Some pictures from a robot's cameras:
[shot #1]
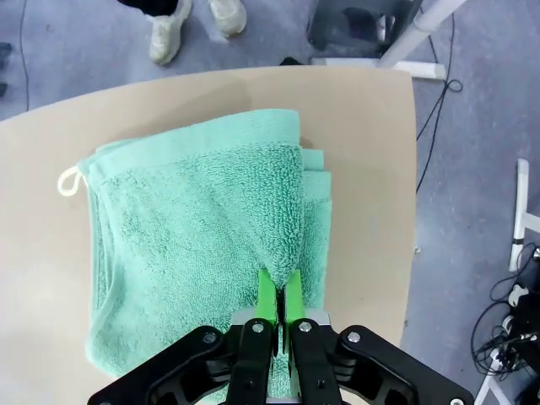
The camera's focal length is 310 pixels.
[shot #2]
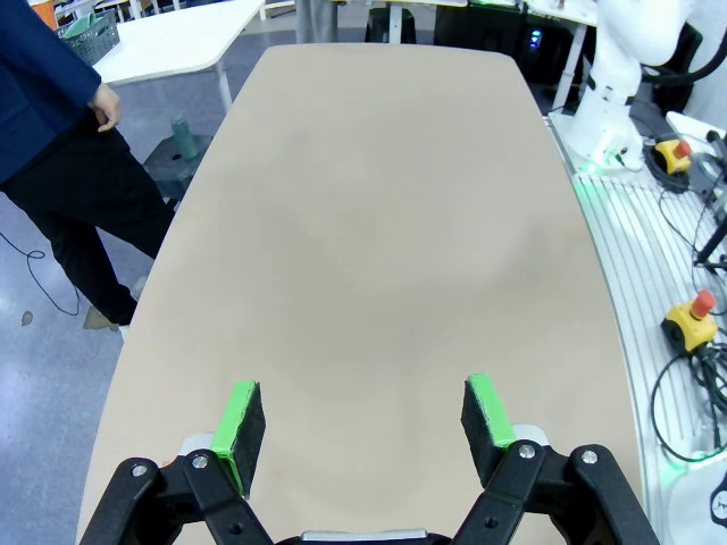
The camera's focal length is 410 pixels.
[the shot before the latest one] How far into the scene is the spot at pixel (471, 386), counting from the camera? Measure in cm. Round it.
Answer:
123 centimetres
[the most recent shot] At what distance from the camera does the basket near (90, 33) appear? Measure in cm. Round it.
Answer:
94 centimetres
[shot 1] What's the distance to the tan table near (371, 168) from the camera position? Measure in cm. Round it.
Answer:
22 centimetres
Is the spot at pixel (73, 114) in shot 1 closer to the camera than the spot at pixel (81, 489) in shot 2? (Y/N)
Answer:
Y
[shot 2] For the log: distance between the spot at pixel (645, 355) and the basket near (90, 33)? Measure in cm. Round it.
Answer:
168 centimetres
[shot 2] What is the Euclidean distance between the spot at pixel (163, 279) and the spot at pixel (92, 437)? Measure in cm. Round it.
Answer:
115 centimetres
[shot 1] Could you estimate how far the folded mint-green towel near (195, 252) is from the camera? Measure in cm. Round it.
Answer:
18 centimetres
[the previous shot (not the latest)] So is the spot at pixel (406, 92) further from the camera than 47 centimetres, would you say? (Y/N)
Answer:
N
